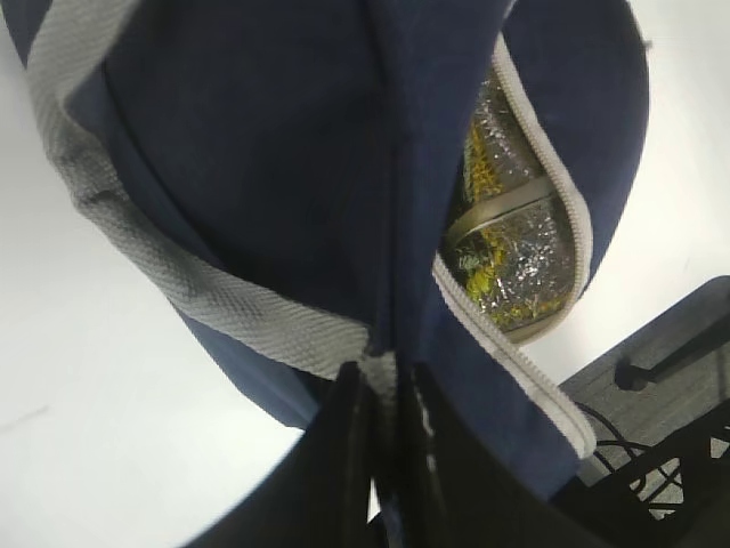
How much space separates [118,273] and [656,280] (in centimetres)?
34.8

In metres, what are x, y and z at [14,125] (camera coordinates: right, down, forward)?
(-0.148, -0.055, 0.239)

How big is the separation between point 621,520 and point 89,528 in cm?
51.1

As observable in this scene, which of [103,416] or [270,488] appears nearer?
[270,488]

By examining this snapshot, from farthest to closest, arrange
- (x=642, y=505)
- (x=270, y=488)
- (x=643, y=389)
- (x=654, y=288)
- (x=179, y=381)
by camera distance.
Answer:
(x=643, y=389), (x=642, y=505), (x=654, y=288), (x=179, y=381), (x=270, y=488)

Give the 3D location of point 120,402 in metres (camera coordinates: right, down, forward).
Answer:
(-0.116, 0.070, 0.269)

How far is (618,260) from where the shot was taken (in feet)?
1.255

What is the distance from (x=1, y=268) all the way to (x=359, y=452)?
0.223 metres

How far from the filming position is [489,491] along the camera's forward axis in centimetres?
7.3

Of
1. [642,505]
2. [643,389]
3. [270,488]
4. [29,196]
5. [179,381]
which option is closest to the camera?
[270,488]

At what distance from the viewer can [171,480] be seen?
0.282m

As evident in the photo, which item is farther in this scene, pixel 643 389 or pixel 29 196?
pixel 643 389

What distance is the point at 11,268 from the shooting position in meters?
0.245

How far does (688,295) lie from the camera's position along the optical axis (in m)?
0.415

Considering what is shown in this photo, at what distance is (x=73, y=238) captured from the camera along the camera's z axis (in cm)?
25.2

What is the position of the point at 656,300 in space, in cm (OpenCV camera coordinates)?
(20.6, 3.2, 40.2)

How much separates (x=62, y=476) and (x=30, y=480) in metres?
0.013

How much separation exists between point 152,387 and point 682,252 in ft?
1.188

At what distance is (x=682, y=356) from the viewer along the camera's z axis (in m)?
1.402

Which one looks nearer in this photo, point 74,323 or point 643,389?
point 74,323

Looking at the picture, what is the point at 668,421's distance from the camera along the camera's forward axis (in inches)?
59.27

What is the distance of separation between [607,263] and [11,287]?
342 mm

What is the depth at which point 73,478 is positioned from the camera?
0.868 feet
